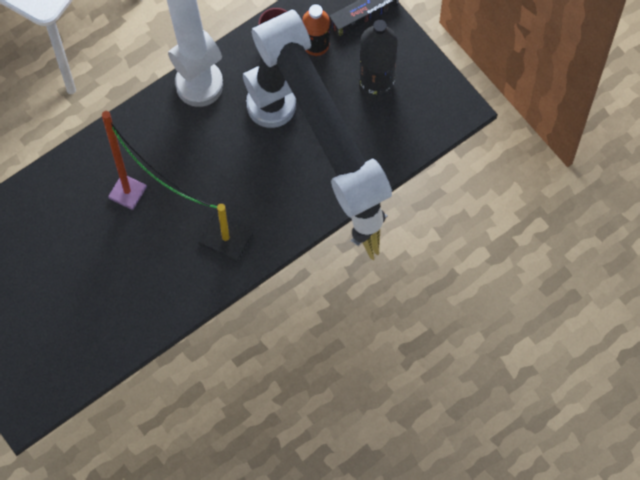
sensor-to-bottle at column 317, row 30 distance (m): 4.2
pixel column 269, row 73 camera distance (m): 3.9
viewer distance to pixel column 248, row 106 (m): 4.2
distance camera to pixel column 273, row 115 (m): 4.2
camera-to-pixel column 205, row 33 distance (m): 4.1
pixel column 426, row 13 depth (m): 5.2
